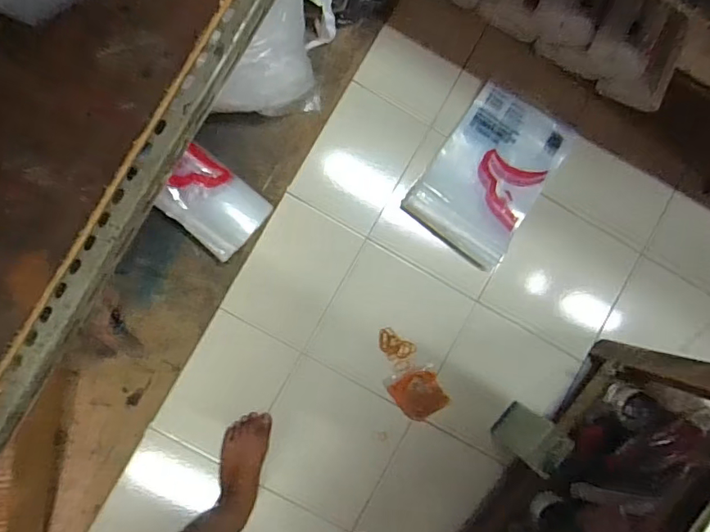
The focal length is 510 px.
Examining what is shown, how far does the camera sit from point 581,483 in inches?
39.87

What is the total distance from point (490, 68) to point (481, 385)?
0.763 metres

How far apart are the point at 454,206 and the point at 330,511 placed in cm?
77.5

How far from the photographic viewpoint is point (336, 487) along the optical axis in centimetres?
122.3

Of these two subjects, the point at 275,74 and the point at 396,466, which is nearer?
the point at 275,74

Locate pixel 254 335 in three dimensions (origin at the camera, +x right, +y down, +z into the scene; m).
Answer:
(-0.232, 0.159, 1.178)

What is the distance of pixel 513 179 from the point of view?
122.5cm

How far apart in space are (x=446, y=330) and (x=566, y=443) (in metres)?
0.351

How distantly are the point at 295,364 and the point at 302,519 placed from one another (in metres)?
0.362

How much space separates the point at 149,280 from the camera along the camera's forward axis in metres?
1.124

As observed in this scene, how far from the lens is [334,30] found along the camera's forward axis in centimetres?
112.2

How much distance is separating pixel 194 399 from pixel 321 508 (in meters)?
0.396

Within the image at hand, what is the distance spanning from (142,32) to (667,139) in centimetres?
148.3

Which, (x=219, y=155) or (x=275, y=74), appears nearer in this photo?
(x=275, y=74)

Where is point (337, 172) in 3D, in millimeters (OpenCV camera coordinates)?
(-41, -224, 1215)

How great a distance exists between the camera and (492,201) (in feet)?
3.992

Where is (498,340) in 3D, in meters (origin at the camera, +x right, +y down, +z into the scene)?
(0.343, 0.177, 1.228)

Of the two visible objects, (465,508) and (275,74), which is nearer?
(275,74)

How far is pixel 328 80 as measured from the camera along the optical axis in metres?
1.189

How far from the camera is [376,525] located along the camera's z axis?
122.4cm

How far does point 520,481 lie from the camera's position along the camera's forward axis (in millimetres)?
1073
